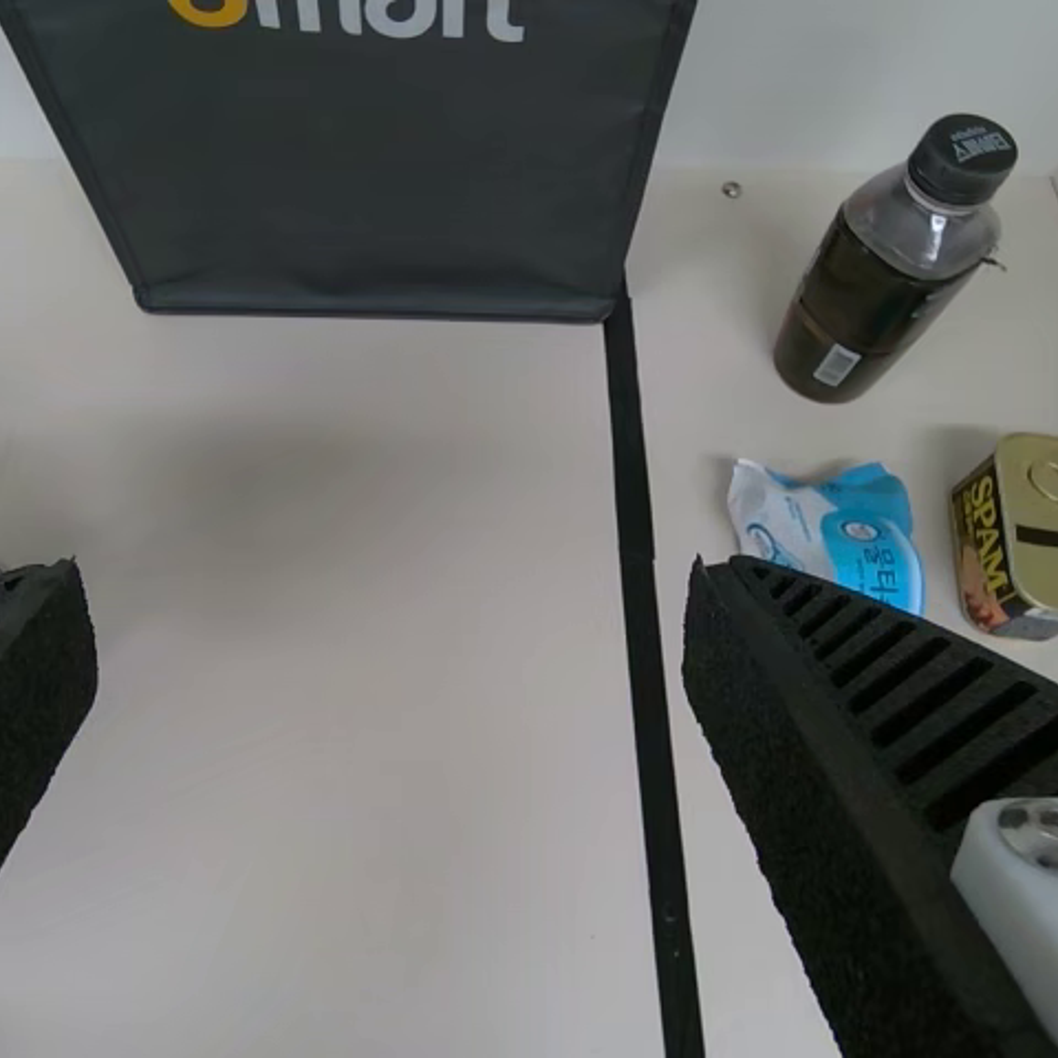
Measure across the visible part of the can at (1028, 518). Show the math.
Physical span ≈ 10.6 cm
Opposite edges: (1011, 435), (1052, 635)
Apparent span = sqrt((1052 - 1011)^2 + (635 - 435)^2) = 204 px
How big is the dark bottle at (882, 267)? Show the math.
Physical span ≈ 16.7 cm
Opposite edges: (784, 380), (1004, 130)
Apparent span = sqrt((1004 - 784)^2 + (380 - 130)^2) = 333 px
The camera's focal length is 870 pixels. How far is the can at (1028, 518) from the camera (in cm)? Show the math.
Depth = focal length * physical span / apparent span = 870 * 10.6 / 204 = 45.2 cm
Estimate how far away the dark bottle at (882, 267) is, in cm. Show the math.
Depth = focal length * physical span / apparent span = 870 * 16.7 / 333 = 43.6 cm
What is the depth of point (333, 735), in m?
0.43
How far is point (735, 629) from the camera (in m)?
0.10
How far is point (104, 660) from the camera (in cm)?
44.3
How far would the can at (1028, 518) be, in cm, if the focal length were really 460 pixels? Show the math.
Depth = focal length * physical span / apparent span = 460 * 10.6 / 204 = 23.9 cm
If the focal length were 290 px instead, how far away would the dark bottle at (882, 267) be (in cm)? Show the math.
Depth = focal length * physical span / apparent span = 290 * 16.7 / 333 = 14.5 cm
